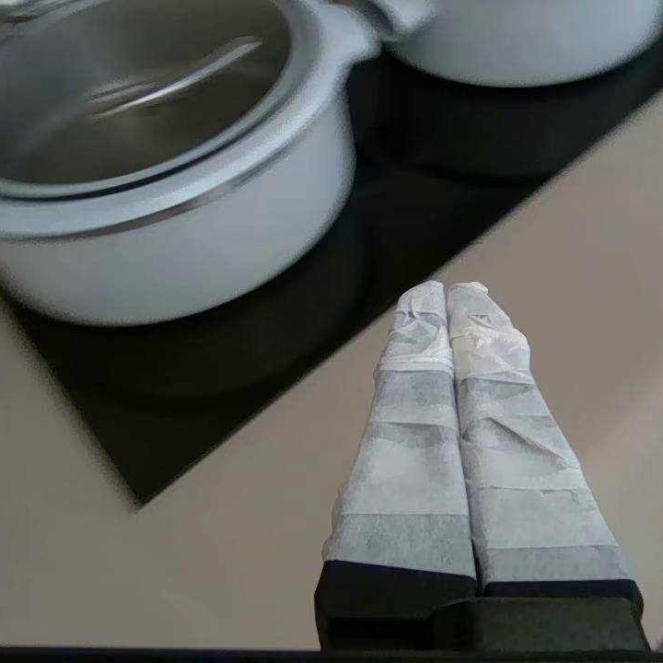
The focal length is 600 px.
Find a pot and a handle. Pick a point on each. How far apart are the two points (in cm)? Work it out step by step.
Pot: at (125, 236), depth ≈ 37.7 cm
Handle: at (236, 49), depth ≈ 57.7 cm
Gap in the image plane ≈ 21.9 cm
Depth gap = 57.7 - 37.7 = 20.0 cm
Total distance = √(gap in the image plane² + depth gap²) = √(21.9² + 20.0²) = 29.7 cm
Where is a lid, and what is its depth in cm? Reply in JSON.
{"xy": [118, 86], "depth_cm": 59.9}
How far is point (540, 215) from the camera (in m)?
0.507
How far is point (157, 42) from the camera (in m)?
0.591
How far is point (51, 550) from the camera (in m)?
0.374
